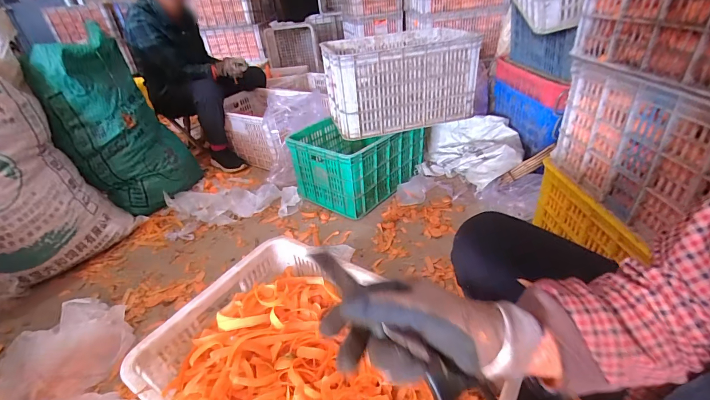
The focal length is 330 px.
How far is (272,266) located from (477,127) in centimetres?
109.0

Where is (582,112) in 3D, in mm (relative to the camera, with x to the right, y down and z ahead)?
(500, -193, 722)

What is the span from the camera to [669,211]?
0.548 m

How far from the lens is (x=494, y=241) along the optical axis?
1.590ft

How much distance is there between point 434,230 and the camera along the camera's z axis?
109.0 centimetres

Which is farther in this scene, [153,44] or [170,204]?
[153,44]

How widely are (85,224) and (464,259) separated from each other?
122.3 cm

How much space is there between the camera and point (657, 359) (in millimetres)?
264

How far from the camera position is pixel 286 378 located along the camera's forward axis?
55.1 cm

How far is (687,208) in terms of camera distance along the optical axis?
520 mm

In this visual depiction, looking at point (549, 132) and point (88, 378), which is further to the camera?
point (549, 132)

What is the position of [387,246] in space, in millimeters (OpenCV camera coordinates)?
(104, 149, 1060)

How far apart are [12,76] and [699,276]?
5.175 ft

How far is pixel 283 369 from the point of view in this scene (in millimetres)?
557

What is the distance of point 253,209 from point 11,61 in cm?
82.6

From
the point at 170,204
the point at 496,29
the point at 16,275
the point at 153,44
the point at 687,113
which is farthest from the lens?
the point at 496,29

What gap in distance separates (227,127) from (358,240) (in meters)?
1.005

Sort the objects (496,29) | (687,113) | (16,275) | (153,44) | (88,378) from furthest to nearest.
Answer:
(496,29) → (153,44) → (16,275) → (88,378) → (687,113)

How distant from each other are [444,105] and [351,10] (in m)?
1.475

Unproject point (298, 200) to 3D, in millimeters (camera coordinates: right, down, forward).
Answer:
(-226, 3, 1315)

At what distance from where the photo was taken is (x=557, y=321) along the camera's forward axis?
0.894ft

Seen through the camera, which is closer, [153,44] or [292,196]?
[292,196]

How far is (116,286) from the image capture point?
1023mm
